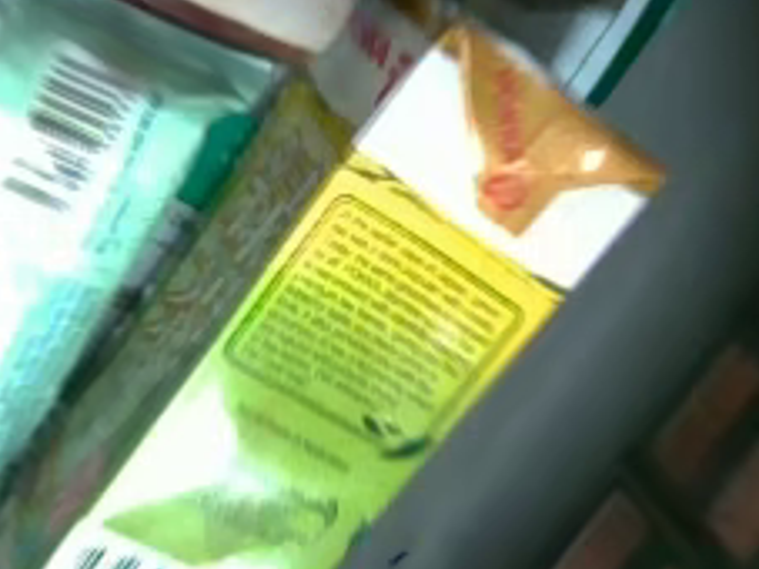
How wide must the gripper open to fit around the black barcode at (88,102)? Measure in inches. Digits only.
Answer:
0.6
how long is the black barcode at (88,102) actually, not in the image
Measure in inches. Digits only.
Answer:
1.0
